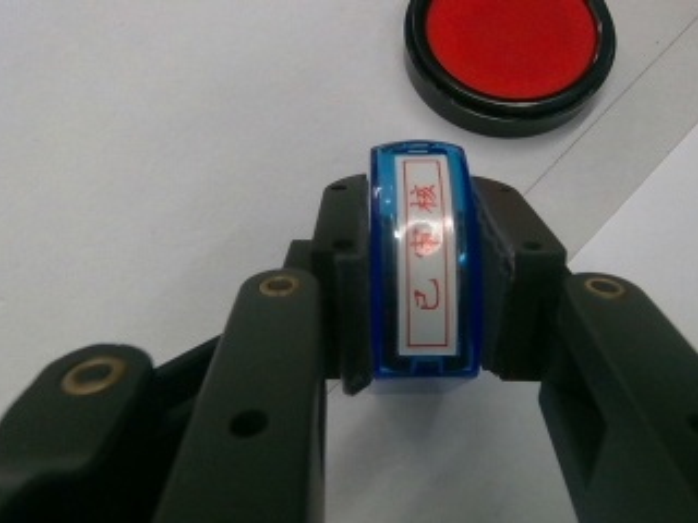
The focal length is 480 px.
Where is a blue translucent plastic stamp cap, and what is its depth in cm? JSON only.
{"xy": [424, 212], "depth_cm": 10.1}
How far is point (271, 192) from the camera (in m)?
0.150
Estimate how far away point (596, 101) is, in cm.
16.0
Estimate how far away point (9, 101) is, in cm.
16.0
